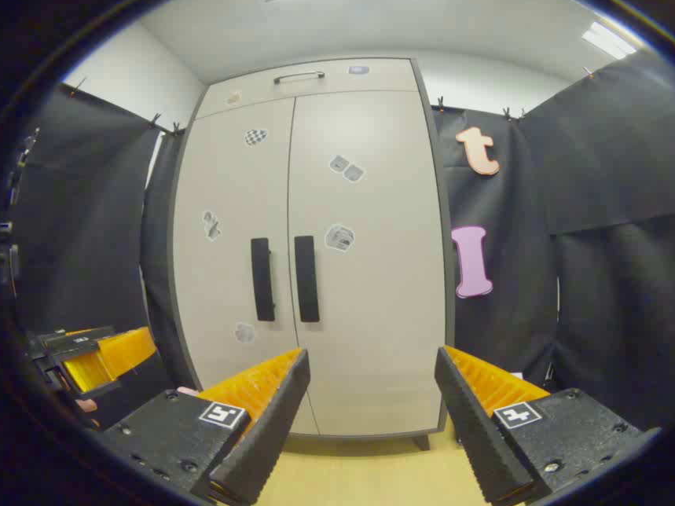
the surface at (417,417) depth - 379 mm
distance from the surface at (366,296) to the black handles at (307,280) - 99 mm
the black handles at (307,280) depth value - 372 mm
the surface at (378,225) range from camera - 392 mm
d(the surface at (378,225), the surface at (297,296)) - 187 mm
